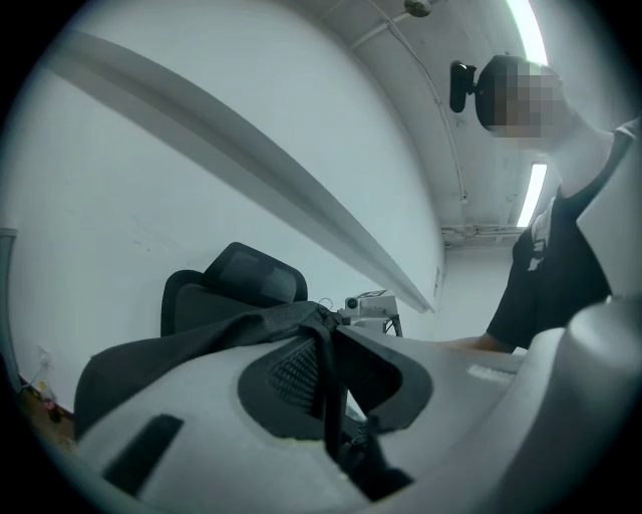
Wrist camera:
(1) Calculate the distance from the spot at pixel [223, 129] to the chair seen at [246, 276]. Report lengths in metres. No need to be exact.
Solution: Best guess: 0.56 metres.
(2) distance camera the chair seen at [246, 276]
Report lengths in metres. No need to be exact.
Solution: About 0.48 metres.
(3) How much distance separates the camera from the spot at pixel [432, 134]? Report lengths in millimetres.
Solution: Roughly 1279 millimetres from the viewpoint.
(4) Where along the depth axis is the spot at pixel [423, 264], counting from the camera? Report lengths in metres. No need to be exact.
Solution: That's 1.63 metres.
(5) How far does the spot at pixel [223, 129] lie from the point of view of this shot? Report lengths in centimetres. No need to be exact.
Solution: Its depth is about 40 centimetres.
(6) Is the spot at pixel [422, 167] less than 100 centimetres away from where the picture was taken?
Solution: No
